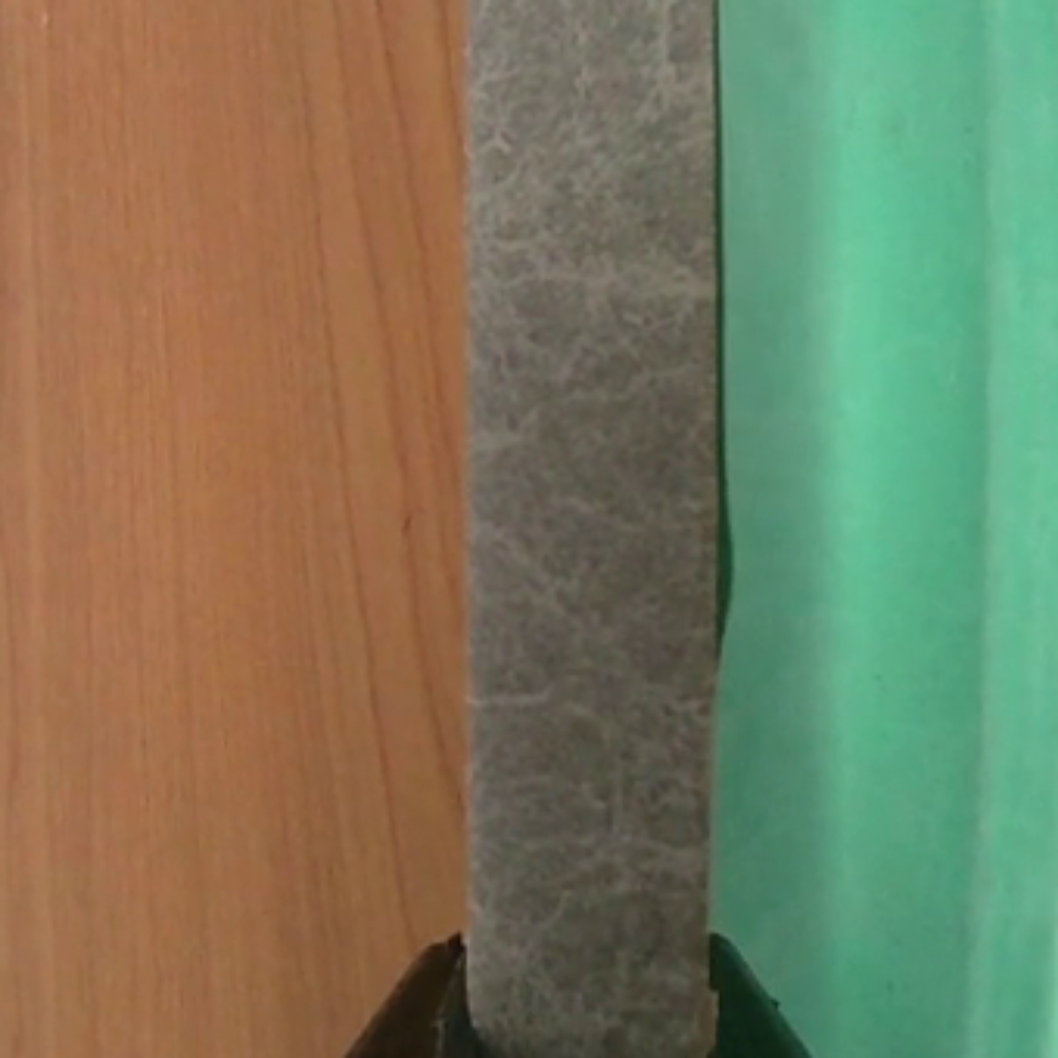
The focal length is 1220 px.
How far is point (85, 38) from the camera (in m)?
0.246
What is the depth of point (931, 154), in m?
0.133
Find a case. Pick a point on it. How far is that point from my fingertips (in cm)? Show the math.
Where the fingertips would meet: pixel (576, 1016), depth ≈ 9.5 cm
Case: pixel (592, 443), depth ≈ 7.0 cm
Ahead = object depth − fingertip depth = 7.0 − 9.5 = -2.5 cm
Right of the fingertips ≈ 0.1 cm
Down from the fingertips ≈ -4.2 cm
Total distance = √(ahead² + right² + down²) = √((-2.5)² + 0.1² + (-4.2)²) = 4.9 cm
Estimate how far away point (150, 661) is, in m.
0.240
